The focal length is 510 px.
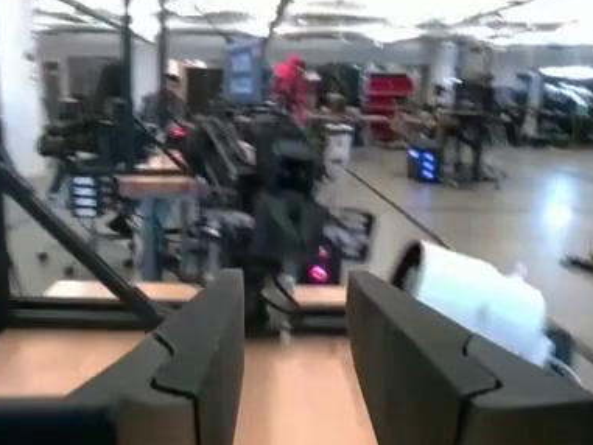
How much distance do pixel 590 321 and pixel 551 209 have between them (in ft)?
8.124

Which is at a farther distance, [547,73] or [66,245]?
[547,73]

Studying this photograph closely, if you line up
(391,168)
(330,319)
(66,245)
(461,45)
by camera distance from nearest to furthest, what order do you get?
1. (66,245)
2. (330,319)
3. (461,45)
4. (391,168)

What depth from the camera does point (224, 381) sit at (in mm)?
75

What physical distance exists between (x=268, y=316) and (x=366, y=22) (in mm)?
5315

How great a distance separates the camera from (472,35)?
5.579m

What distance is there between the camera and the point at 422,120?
5896mm

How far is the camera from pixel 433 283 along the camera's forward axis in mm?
557

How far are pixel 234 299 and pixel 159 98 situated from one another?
272.7 centimetres

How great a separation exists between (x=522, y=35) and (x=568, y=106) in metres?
0.990

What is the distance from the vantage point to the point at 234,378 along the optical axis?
8.5 cm

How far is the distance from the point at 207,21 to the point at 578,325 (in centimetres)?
425.7

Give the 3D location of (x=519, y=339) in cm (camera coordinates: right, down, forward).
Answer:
(23.7, 12.5, 56.8)

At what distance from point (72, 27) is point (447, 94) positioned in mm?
4097

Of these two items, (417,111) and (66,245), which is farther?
(417,111)

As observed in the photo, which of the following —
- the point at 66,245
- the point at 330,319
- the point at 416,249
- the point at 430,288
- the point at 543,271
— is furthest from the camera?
the point at 543,271

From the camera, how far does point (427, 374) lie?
0.236 feet

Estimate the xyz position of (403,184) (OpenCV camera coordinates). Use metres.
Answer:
(1.180, -0.430, 5.747)

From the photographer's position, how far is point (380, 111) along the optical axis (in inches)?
229.06

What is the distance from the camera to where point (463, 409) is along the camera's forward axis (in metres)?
0.064

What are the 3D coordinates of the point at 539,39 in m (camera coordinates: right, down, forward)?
(2.598, -1.972, 5.587)

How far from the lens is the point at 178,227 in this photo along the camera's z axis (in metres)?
3.043
